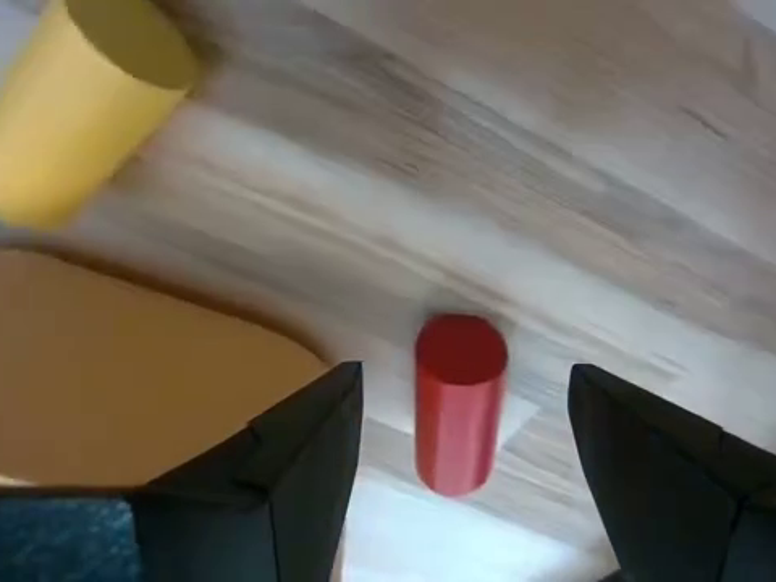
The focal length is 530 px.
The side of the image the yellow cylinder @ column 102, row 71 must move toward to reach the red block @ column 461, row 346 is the right.
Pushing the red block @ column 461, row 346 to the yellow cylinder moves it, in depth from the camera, closer
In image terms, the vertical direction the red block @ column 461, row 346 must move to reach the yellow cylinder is up.
